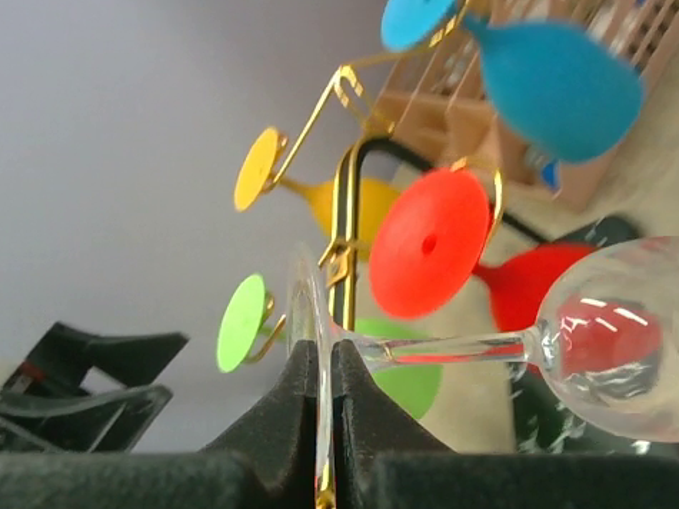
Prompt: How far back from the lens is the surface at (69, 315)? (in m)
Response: The surface at (69, 315) sits about 0.732 m away.

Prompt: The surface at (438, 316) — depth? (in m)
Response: It's about 0.667 m away.

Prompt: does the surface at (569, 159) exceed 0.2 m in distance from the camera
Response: yep

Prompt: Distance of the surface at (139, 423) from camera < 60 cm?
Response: yep

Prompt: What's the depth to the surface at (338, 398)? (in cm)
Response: The depth is 10.0 cm.

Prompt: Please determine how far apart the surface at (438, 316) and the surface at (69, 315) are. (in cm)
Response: It's about 48.0 cm.

